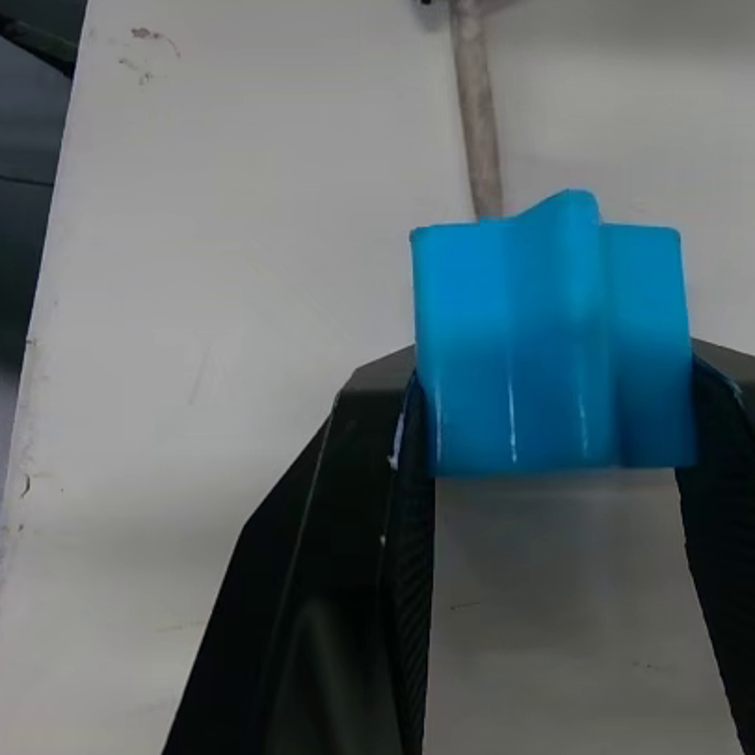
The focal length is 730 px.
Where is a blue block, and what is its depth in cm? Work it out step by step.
Pixel: (551, 326)
Edge pixels: (415, 338), (688, 326)
Span in the image = √((688 − 415)² + (338 − 326)²) = 273 px
Actual span ≈ 3.2 cm
Distance = focal length × actual span / span in the image = 730 × 3.2 / 273 = 8.6 cm
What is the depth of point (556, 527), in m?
0.10
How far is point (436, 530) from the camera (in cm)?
9.7
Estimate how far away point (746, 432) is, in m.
0.07
